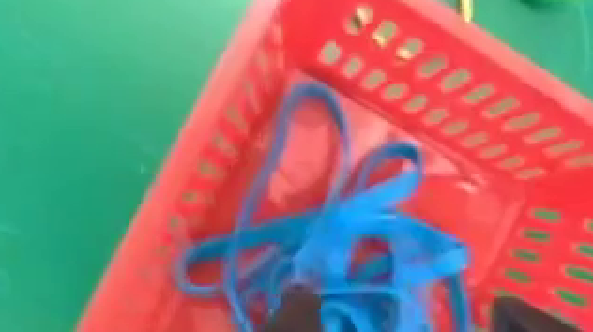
In this image, which is closer: pixel (x=293, y=314) or pixel (x=389, y=308)?
(A) pixel (x=389, y=308) (B) pixel (x=293, y=314)
Answer: B
the depth at the red basket @ (x=577, y=194)?
(A) 16.7cm (B) 33.1cm
Answer: A
Give me the range from the camera to pixel (x=304, y=120).
(A) 36.4cm (B) 18.2cm
Answer: B
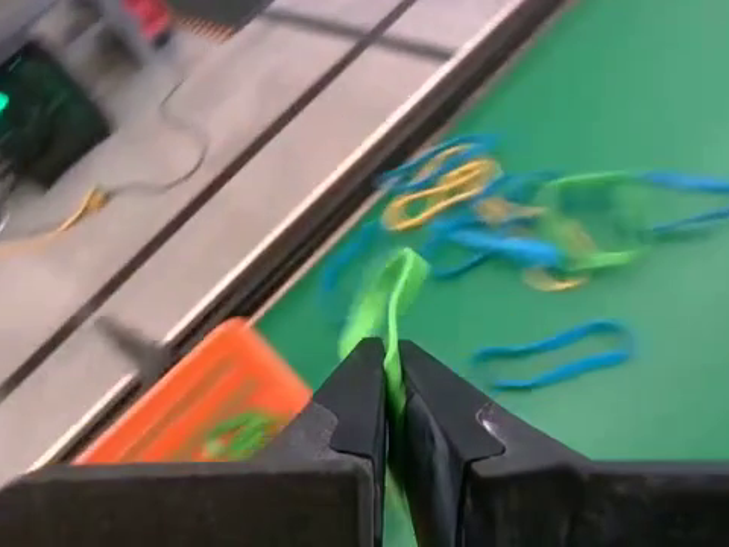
In this image, which is closer: pixel (x=63, y=233) or pixel (x=631, y=158)?
(A) pixel (x=631, y=158) (B) pixel (x=63, y=233)
Answer: A
the depth at pixel (x=450, y=301)?
(A) 13.3cm (B) 2.8cm (C) 6.1cm (D) 29.0cm
Answer: D
Give me the range from the camera to pixel (x=555, y=400).
(A) 24.2cm (B) 16.8cm (C) 11.7cm
Answer: A
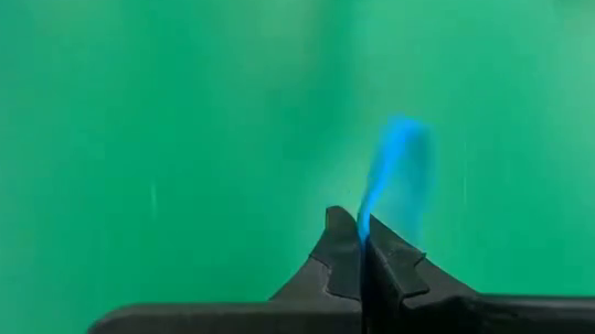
In this image, which is closer: pixel (x=89, y=264) or pixel (x=201, y=94)?
(A) pixel (x=201, y=94) (B) pixel (x=89, y=264)
Answer: B
the depth at pixel (x=273, y=31)?
(A) 53.7cm (B) 27.1cm
Answer: B
Give me the range from the camera to pixel (x=509, y=159).
(A) 6.7cm (B) 26.0cm (C) 13.2cm
Answer: B
